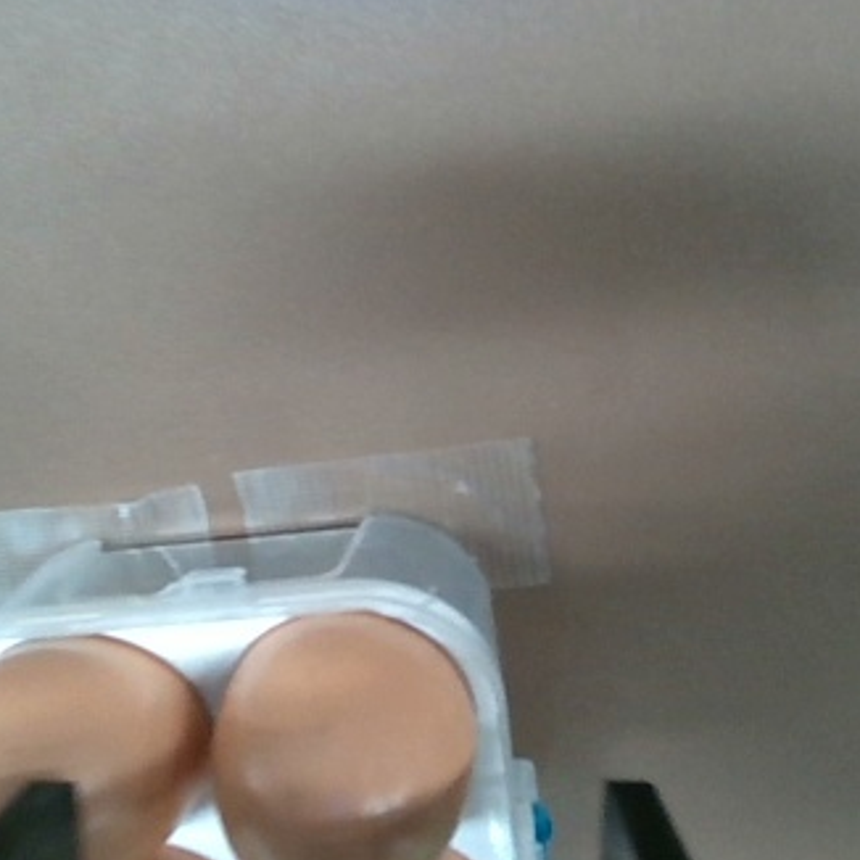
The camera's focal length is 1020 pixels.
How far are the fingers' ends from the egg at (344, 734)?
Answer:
About 0.8 inches.
